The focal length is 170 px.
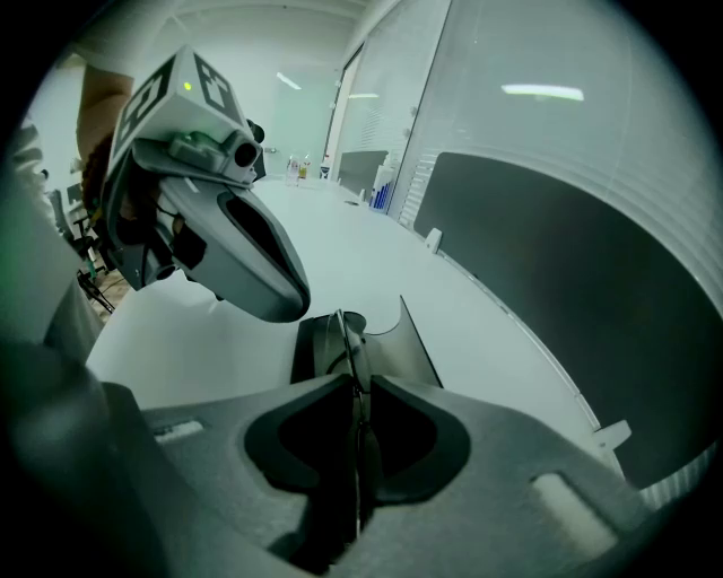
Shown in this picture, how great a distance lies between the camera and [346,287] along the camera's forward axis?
0.753 ft

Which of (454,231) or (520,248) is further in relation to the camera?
(454,231)

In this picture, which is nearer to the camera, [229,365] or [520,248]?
[229,365]

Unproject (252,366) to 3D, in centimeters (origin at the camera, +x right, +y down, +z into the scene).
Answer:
(-9.4, 6.4, 12.1)

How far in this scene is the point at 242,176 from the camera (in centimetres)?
9.5

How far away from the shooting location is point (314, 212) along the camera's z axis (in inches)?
18.47

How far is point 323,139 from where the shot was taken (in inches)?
68.27

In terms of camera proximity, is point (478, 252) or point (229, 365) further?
point (478, 252)

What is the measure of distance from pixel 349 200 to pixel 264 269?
0.753 m

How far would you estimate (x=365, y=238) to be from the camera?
386mm

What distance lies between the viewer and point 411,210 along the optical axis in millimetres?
514

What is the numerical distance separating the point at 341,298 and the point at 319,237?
0.184m

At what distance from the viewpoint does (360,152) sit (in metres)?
0.786

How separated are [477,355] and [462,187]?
36.5cm

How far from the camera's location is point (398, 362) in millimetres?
150

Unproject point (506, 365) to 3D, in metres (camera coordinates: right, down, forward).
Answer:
(0.188, 0.099, 0.174)

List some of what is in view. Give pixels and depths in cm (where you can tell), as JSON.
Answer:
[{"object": "dark glasses case", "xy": [412, 344]}, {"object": "white table", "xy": [226, 351], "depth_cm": 12.3}, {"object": "thin-framed glasses", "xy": [342, 338]}]

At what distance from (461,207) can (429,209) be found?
0.104m
